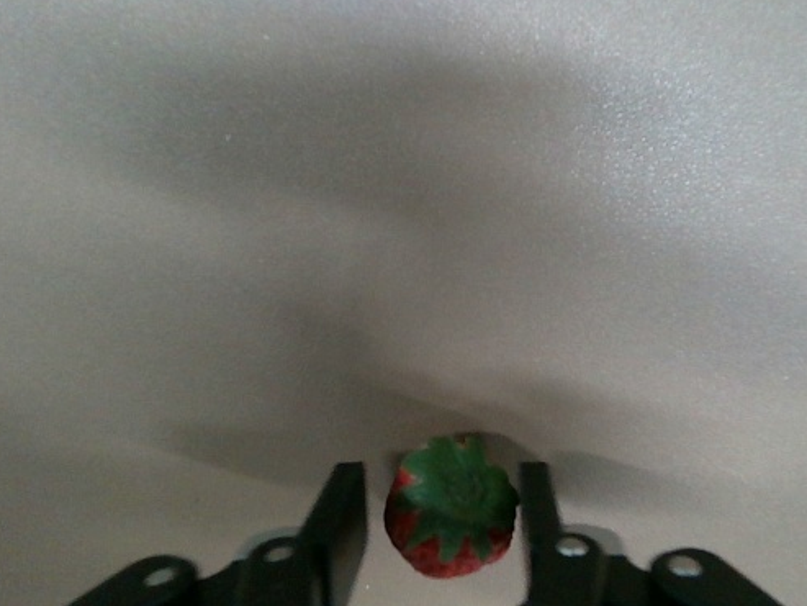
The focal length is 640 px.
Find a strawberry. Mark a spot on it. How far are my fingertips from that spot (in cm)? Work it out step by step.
Where the fingertips would meet: pixel (442, 498), depth ≈ 16.4 cm
Strawberry: pixel (452, 501), depth ≈ 14.9 cm
Ahead = object depth − fingertip depth = 14.9 − 16.4 = -1.5 cm
Right of the fingertips ≈ 0.3 cm
Down from the fingertips ≈ -0.5 cm
Straight-line distance = √(ahead² + right² + down²) = √((-1.5)² + 0.3² + (-0.5)²) = 1.6 cm
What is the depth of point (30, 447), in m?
0.17
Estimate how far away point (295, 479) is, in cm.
17.4
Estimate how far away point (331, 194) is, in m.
0.15
